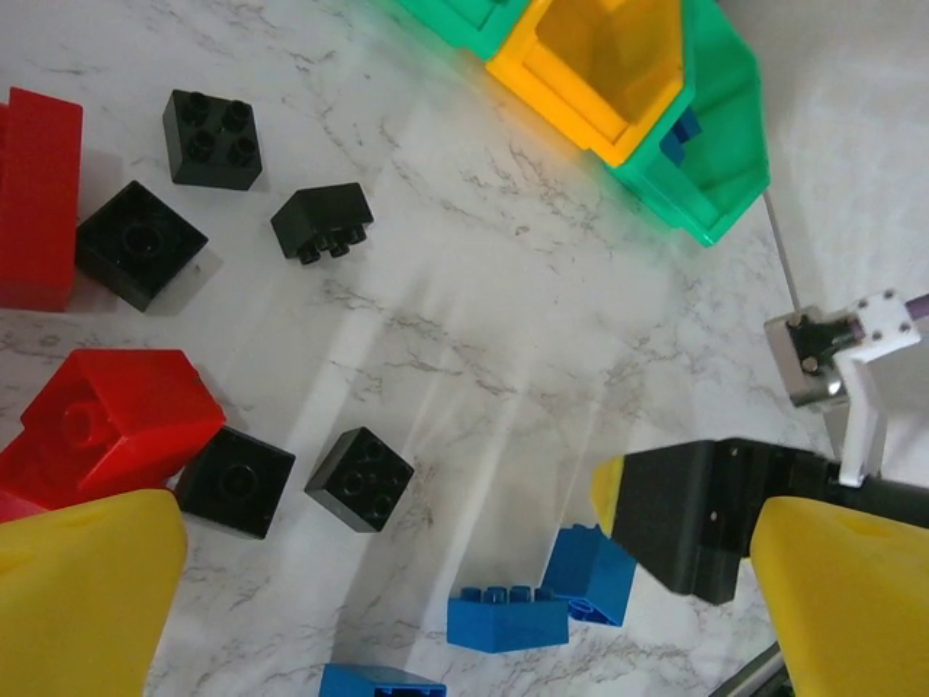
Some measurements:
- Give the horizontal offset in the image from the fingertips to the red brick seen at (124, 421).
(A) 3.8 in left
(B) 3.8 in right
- A
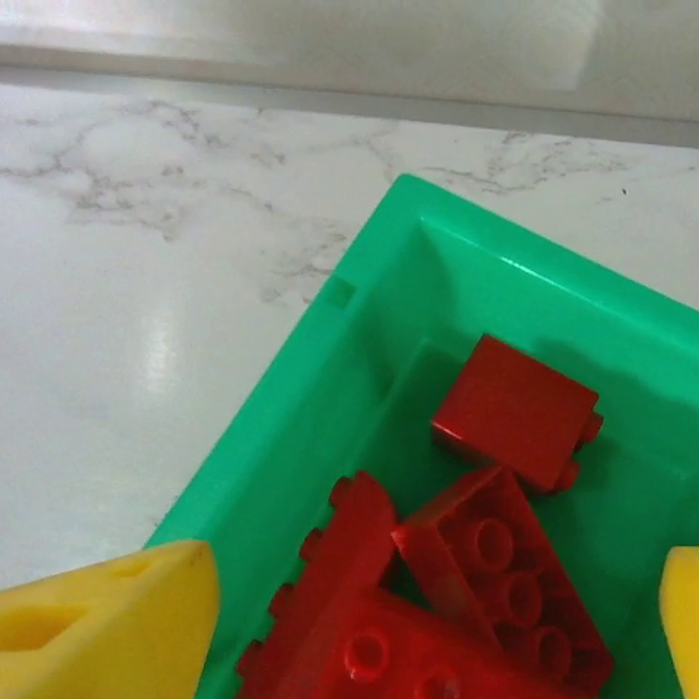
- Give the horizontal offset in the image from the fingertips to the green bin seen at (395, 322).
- 0.5 in left
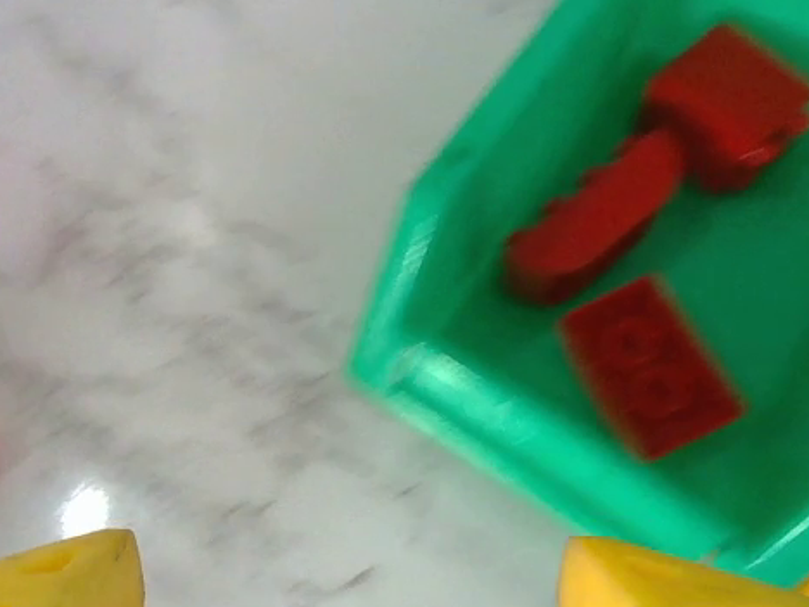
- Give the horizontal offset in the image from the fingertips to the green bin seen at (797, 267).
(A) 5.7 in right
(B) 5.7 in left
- A
